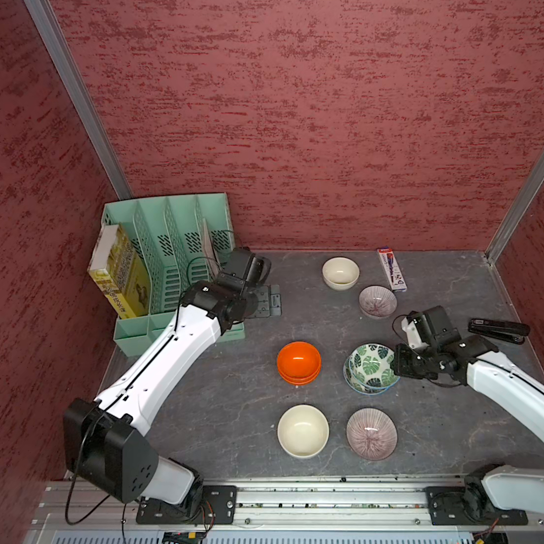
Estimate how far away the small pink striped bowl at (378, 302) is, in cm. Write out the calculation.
Endpoints: (358, 302), (397, 302)
True size ≈ 11.6 cm
Size in pixels = 397 − 358 = 39 px
Focal length ≈ 360 px
Depth = focal length × true size / size in pixels = 360 × 11.6 / 39 = 107.1 cm
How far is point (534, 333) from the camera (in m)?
1.048
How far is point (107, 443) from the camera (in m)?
0.402
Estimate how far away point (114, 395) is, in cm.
43.5
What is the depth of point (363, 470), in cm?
80.2
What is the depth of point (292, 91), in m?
0.851
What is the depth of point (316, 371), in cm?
88.2
